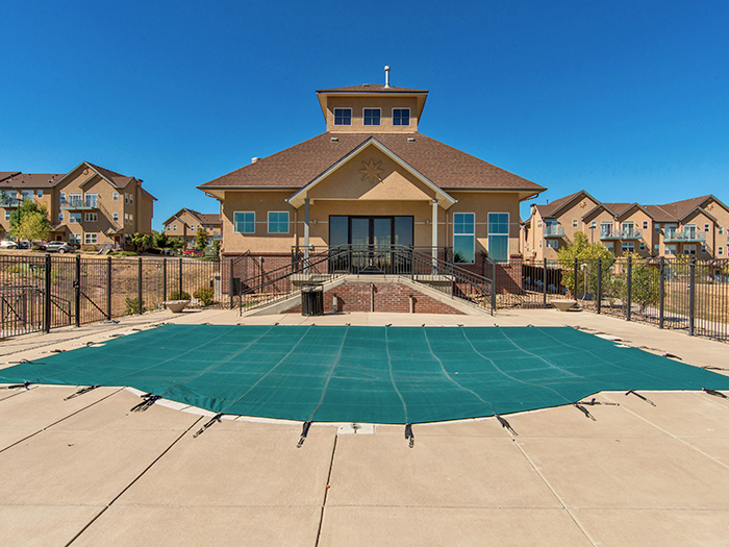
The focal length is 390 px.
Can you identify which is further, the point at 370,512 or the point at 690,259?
the point at 690,259

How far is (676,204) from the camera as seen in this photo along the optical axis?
60974 millimetres

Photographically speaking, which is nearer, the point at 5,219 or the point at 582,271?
the point at 582,271

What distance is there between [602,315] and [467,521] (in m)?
13.1

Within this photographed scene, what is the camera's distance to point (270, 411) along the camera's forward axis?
15.3 ft

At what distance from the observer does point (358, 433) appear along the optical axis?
420cm

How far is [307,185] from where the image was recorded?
16034mm

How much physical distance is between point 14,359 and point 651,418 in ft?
32.5

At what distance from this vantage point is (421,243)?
1768 centimetres

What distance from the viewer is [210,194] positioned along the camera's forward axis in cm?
1803

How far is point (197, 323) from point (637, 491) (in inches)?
408

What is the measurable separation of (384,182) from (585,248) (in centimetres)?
2084

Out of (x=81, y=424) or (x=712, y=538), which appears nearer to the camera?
(x=712, y=538)

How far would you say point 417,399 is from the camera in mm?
5098

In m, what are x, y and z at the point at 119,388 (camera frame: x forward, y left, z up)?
(5.58, 3.44, -1.60)

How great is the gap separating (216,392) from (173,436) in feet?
3.69

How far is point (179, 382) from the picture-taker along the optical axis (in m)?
5.71

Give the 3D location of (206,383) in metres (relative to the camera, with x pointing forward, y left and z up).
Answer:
(5.62, 2.23, -1.56)

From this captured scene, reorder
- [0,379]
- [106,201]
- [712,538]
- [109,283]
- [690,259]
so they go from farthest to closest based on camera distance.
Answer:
[106,201], [109,283], [690,259], [0,379], [712,538]

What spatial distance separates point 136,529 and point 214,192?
55.0ft

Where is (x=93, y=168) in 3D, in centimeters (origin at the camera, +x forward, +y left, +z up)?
(5643, 3864, 1506)

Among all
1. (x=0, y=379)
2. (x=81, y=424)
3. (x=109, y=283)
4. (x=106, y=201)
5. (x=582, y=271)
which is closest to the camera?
(x=81, y=424)

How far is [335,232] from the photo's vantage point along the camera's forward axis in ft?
58.7
